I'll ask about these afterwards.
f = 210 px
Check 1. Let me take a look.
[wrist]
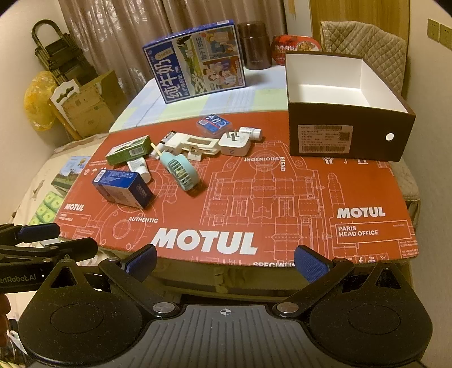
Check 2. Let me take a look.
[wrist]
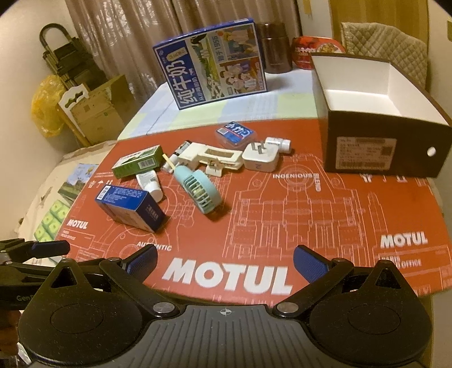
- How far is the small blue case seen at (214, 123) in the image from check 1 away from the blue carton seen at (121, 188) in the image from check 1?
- 25.0 centimeters
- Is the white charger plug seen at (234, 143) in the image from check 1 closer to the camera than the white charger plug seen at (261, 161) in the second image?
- No
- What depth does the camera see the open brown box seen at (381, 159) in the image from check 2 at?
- 26.5 centimeters
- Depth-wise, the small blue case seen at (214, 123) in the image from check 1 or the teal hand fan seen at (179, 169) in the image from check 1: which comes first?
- The teal hand fan
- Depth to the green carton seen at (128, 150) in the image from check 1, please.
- 46.5 centimeters
